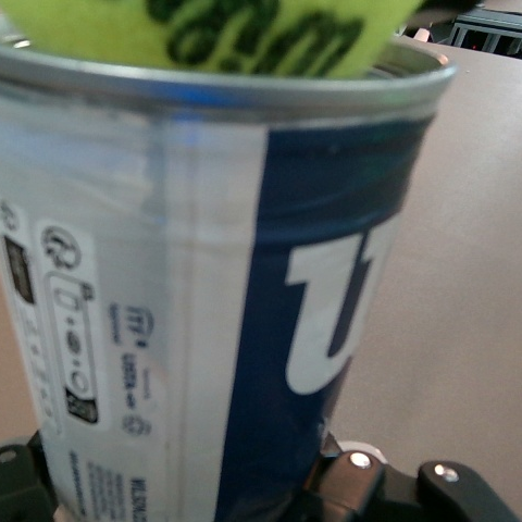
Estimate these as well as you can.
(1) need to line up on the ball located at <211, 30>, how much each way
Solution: Right by 1.0 cm, up by 10.2 cm.
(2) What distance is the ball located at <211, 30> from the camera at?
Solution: 5.4 cm.
